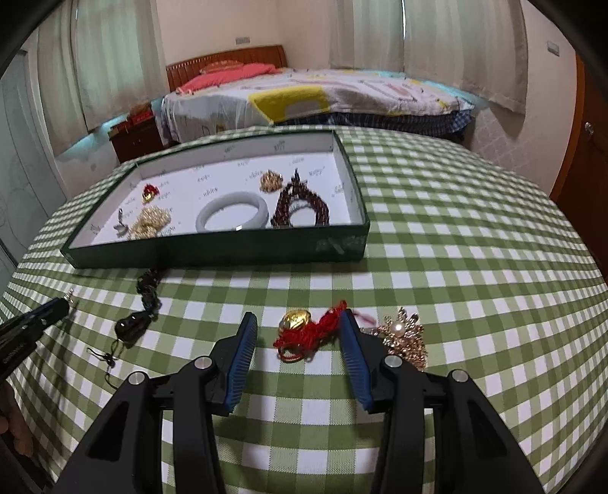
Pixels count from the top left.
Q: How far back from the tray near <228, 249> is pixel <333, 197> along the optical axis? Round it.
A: 6 centimetres.
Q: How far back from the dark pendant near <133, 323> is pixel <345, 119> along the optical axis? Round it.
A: 44 centimetres.
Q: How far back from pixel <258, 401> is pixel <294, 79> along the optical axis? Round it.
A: 63 centimetres.
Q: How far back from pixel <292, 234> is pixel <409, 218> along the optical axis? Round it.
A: 5 centimetres.
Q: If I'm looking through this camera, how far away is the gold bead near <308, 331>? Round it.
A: 12 centimetres.
